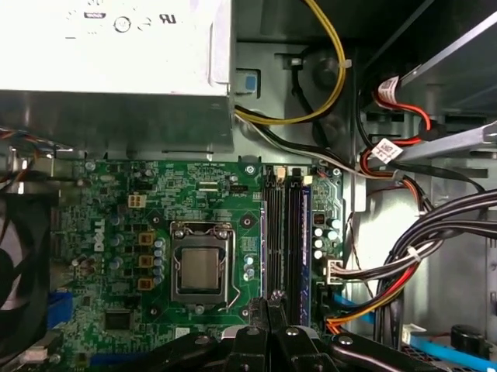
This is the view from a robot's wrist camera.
<question>Tell me the distance between the camera and the motherboard. (in mm) Number only.</question>
<answer>253</answer>
<question>What's the z-distance of the CPU socket from the camera? (in mm) Number only.</question>
<answer>249</answer>
<question>Does the CPU socket fit in 20 millimetres of space side to side?</question>
<answer>No.</answer>
